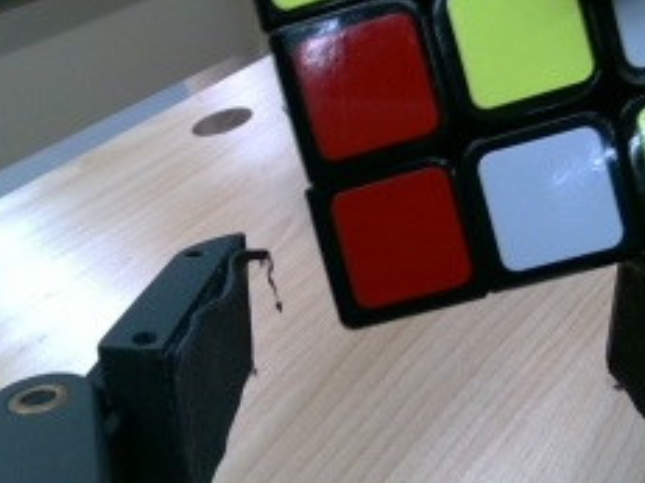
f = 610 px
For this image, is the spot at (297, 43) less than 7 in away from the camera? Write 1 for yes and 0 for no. 1
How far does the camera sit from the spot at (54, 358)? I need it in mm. 286 mm
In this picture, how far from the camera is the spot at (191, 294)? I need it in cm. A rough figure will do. 9 cm
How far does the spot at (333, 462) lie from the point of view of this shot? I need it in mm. 199 mm
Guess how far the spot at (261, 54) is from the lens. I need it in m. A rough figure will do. 2.04 m
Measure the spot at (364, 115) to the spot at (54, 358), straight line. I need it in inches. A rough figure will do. 10 in
